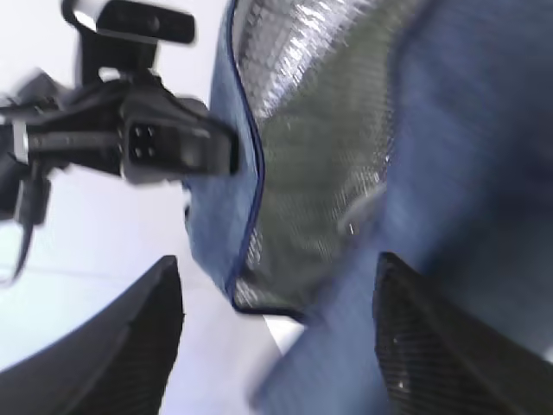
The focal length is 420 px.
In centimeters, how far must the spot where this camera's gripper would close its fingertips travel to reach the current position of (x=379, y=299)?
3.0

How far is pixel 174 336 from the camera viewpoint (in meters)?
0.11

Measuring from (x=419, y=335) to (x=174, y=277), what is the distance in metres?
0.06

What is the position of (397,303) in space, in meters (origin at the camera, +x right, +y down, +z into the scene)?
(0.027, 0.026, 0.098)

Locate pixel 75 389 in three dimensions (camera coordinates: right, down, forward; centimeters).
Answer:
(-2.9, 2.8, 6.1)

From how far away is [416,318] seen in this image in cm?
8.8

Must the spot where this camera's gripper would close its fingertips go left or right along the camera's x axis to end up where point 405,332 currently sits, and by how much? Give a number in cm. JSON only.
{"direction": "right", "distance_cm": 2.9}

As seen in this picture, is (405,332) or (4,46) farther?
(4,46)

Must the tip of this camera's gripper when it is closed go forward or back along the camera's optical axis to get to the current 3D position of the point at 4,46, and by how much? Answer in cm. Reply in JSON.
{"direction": "forward", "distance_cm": 58.4}

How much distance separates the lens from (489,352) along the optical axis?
0.237 ft

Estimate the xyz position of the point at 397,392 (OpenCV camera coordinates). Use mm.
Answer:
(28, 46, 99)

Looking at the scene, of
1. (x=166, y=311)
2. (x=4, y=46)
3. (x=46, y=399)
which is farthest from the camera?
(x=4, y=46)

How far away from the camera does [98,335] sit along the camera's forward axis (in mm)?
78

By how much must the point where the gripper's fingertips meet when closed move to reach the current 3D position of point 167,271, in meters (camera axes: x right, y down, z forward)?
(-0.026, -0.006, -0.017)

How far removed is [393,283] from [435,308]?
1.4 cm

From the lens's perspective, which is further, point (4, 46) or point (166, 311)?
point (4, 46)

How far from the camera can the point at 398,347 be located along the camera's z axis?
98mm

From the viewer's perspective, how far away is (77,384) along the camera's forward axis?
62mm

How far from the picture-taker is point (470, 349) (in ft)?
0.24

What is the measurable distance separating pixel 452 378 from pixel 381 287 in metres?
0.04

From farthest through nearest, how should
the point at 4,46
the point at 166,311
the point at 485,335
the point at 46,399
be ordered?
the point at 4,46, the point at 166,311, the point at 485,335, the point at 46,399

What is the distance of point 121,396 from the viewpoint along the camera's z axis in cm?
7.6

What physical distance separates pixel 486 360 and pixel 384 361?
0.137 feet

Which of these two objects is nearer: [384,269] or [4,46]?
[384,269]

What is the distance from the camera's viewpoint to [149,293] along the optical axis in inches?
3.65
